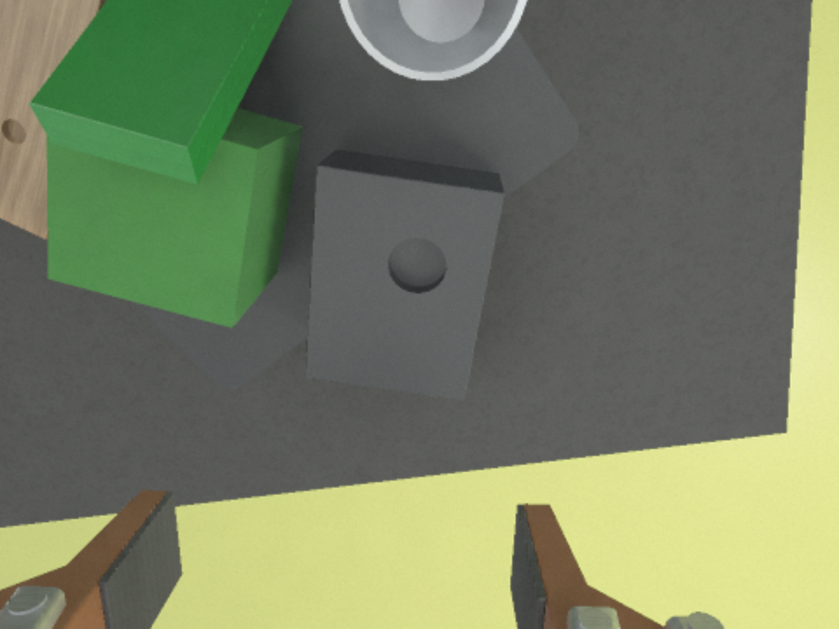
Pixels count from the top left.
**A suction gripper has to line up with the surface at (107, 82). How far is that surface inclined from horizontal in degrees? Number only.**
53

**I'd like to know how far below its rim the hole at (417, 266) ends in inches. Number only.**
0.4

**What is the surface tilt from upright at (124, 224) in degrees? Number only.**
90

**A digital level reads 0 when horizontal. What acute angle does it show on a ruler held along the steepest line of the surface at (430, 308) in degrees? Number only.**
0

